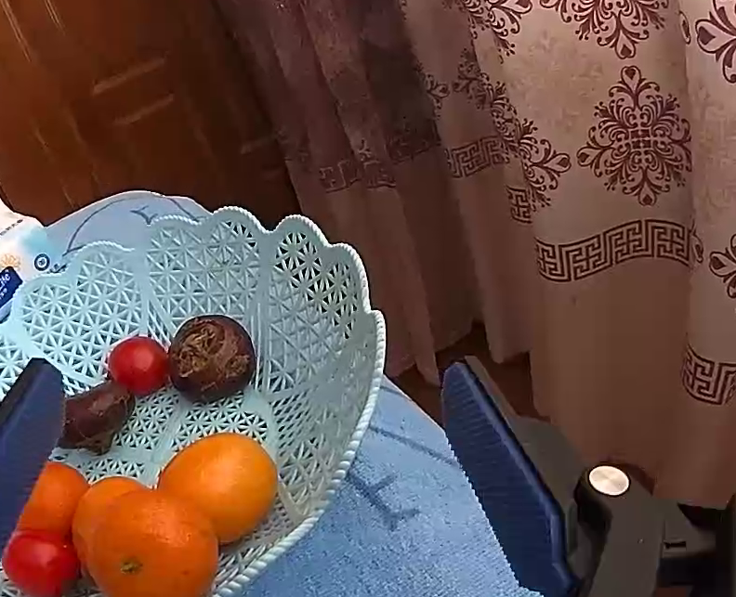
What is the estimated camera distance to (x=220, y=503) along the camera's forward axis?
17.0 cm

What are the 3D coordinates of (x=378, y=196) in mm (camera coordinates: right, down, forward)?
(18, -159, 891)

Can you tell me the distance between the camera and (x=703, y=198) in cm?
34.3

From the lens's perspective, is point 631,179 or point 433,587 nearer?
point 433,587

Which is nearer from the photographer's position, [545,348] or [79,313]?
[79,313]

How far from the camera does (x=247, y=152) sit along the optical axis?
1.224 meters

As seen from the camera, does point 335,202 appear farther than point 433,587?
Yes

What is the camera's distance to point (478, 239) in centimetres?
91.8

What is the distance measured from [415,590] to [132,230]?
33.6cm

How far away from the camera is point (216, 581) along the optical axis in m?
0.158

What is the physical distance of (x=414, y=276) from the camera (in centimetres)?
97.5

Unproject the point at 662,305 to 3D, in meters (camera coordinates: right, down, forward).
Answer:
(0.346, 0.020, 0.608)

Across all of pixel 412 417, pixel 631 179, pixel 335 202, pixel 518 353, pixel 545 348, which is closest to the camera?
pixel 412 417

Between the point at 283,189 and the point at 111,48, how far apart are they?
1.648 ft

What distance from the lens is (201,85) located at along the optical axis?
3.692ft

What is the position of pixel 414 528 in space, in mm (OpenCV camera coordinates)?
(18, 76, 179)

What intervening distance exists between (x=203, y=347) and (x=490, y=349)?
88.9cm

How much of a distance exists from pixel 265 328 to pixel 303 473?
0.262ft

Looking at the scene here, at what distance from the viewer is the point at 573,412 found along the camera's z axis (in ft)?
2.426

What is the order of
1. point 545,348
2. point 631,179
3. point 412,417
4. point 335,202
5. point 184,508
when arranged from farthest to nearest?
point 335,202, point 545,348, point 631,179, point 412,417, point 184,508

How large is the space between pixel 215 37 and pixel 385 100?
0.509 m

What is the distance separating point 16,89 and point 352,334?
1164mm

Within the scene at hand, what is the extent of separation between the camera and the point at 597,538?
7.5 cm
